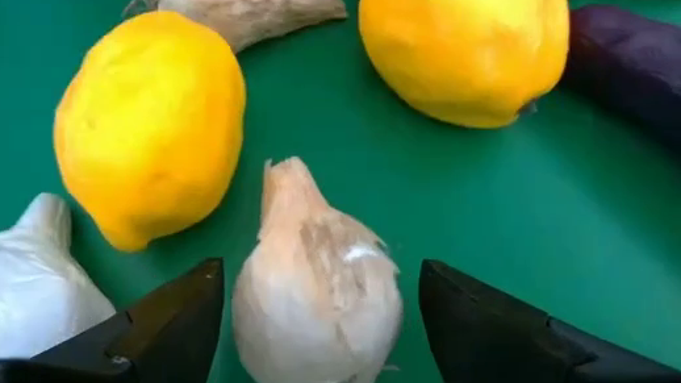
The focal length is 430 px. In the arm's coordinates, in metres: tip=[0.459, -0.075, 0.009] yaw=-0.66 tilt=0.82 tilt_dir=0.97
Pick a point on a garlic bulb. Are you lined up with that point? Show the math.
Garlic bulb: at (314, 284)
Where the gripper would land if lowered straight down: (325, 277)
Gap right in the image ≈ -0.003 m
Gap up in the image ≈ -0.007 m
Image right, in the arm's axes = (cos(yaw), sin(yaw)) = (cos(-0.66), sin(-0.66)) = (0.790, -0.613)
Image up, in the arm's axes = (-sin(yaw), cos(yaw)) = (0.613, 0.790)
Move = gap right × image right + gap up × image up = -0.003 × (0.790, -0.613) + (-0.007) × (0.613, 0.790) = (-0.007, -0.004) m
New position = tip + move = (0.459, -0.075) + (-0.007, -0.004) = (0.452, -0.079) m
Distance to move = √((-0.007)² + (-0.004)²) = 0.008 m
Lined up (within 0.02 m)? 0.008 < 0.02, so yes
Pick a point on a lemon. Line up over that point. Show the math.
Lemon: at (147, 123)
Where the gripper would land if lowered straight down: (325, 277)
Gap right in the image ≈ -0.039 m
Gap up in the image ≈ 0.026 m
Image right, in the arm's axes = (cos(yaw), sin(yaw)) = (cos(-0.66), sin(-0.66)) = (0.790, -0.613)
Image up, in the arm's axes = (-sin(yaw), cos(yaw)) = (0.613, 0.790)
Move = gap right × image right + gap up × image up = -0.039 × (0.790, -0.613) + 0.026 × (0.613, 0.790) = (-0.015, 0.044) m
New position = tip + move = (0.459, -0.075) + (-0.015, 0.044) = (0.444, -0.031) m
Distance to move = √((-0.015)² + 0.044²) = 0.046 m
Lined up already (within 0.02 m)? 0.046 ≥ 0.02, so no
